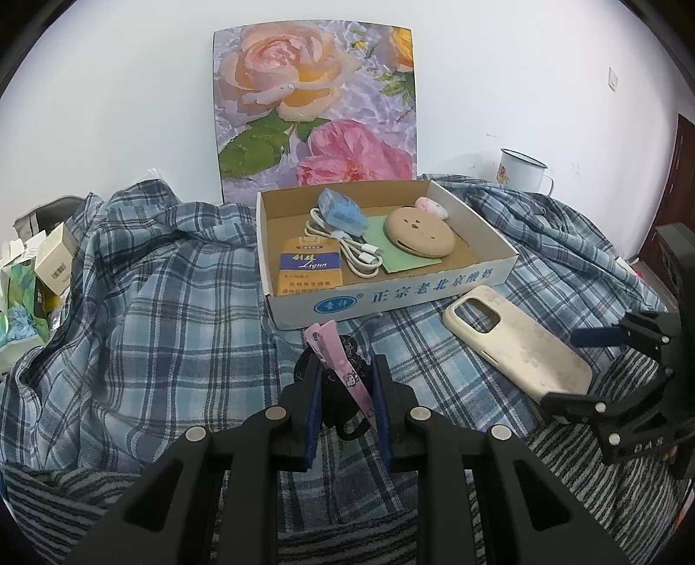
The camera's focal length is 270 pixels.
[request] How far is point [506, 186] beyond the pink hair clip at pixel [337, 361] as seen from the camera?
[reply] Around 326 mm.
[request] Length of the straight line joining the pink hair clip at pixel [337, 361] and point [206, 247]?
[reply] Around 242 mm.
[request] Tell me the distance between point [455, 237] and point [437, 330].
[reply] Around 155 mm.
